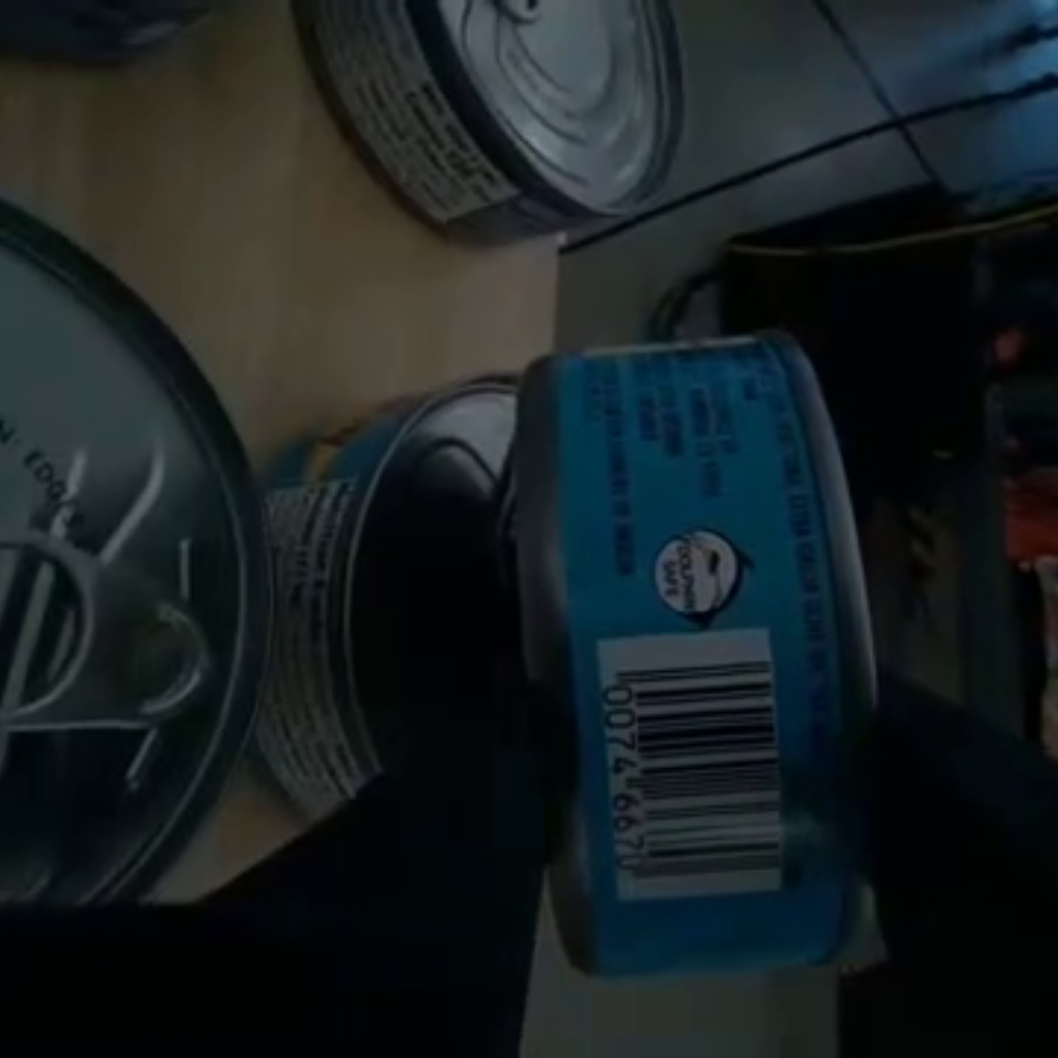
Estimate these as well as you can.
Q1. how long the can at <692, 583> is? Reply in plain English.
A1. Looks like 2.7 in.

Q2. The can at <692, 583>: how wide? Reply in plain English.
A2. Somewhere near 1.4 in.

